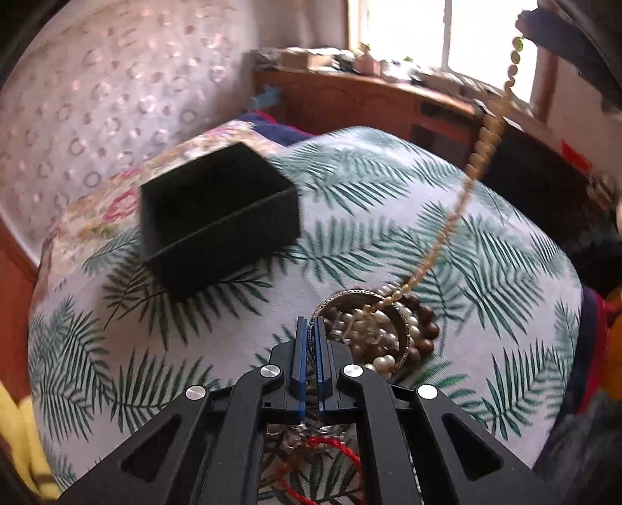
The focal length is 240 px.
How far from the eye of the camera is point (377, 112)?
1.139m

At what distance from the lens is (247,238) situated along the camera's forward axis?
0.176m

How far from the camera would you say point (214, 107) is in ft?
5.145

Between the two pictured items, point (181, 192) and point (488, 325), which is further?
point (181, 192)

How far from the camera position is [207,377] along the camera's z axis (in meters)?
0.142

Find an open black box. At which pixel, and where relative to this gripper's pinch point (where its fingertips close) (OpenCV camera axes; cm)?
(217, 209), offset (-10.2, -9.6, 11.5)

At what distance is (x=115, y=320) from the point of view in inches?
6.48

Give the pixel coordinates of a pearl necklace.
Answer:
[458,205]

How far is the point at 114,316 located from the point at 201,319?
10.3cm

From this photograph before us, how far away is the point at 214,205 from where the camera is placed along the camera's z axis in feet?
0.813

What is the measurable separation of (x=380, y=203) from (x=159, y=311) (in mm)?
243

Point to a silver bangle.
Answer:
(404, 330)

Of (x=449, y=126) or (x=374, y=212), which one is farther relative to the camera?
(x=449, y=126)

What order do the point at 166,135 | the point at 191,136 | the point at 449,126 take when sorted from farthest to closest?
the point at 191,136
the point at 166,135
the point at 449,126

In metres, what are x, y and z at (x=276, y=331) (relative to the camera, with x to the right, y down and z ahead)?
(-0.024, 0.048, 0.164)

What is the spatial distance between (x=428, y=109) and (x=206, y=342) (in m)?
1.324

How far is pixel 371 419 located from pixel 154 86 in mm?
2104

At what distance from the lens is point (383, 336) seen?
0.139m

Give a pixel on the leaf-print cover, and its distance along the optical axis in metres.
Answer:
(389,217), 0.235 metres

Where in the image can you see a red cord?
(350, 454)

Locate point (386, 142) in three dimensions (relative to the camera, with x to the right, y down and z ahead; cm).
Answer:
(12.8, -20.7, 35.3)

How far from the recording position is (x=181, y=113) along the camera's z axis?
56.11 inches
